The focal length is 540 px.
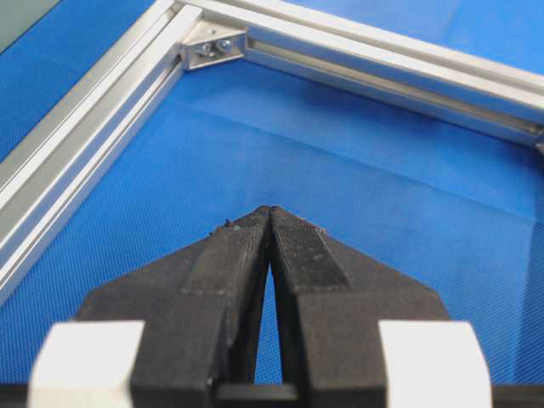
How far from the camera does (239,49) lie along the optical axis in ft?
1.091

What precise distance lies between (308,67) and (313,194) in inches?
3.54

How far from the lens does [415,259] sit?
0.255 metres

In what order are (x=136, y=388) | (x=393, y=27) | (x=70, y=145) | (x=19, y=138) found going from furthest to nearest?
(x=393, y=27)
(x=19, y=138)
(x=70, y=145)
(x=136, y=388)

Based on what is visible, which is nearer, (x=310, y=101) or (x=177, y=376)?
(x=177, y=376)

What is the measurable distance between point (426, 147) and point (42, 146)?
20.2cm

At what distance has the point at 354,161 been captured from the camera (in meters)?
0.292

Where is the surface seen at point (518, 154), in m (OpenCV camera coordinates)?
(0.143, -0.026, 0.302)

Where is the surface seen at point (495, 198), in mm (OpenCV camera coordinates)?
(121, -1, 281)

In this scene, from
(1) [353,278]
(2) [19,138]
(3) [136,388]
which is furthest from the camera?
(2) [19,138]

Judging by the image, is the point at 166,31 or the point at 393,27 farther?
the point at 393,27

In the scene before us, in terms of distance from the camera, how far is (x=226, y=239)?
111mm

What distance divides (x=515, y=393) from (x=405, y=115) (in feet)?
0.876

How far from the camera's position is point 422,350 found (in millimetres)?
67

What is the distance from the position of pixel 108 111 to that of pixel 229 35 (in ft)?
0.298

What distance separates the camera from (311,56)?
322 millimetres

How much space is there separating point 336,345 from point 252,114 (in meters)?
0.252

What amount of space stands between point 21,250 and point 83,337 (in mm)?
187

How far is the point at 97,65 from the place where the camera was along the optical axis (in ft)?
0.981

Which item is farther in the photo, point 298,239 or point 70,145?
point 70,145

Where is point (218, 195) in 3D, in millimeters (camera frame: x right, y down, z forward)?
(-22, -3, 273)

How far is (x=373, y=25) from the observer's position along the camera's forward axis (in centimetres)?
37.2

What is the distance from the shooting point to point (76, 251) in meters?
0.248
